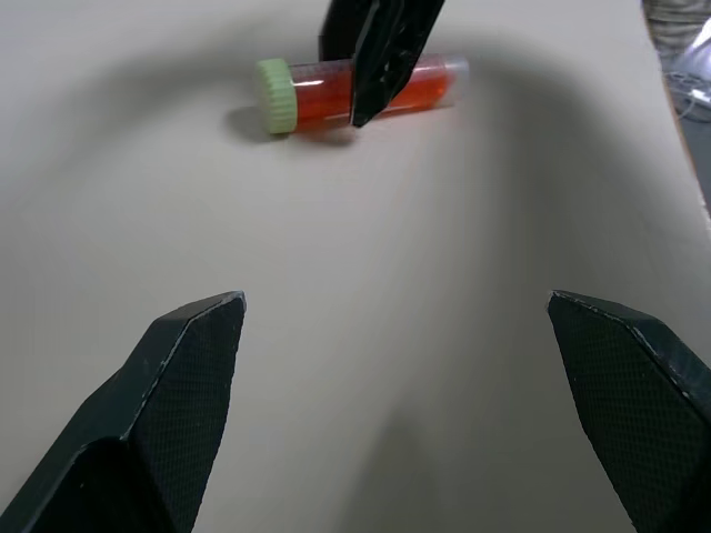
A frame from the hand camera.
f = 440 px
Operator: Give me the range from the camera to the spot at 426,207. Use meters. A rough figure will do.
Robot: Close to 0.19 m.
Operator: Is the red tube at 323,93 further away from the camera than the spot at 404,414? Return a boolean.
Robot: true
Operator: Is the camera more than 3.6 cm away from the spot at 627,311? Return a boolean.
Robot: true
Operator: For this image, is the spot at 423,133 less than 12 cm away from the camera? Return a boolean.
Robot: false
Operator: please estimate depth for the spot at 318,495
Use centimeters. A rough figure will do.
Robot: The depth is 11 cm.
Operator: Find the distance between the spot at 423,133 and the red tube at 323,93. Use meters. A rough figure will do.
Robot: approx 0.06 m
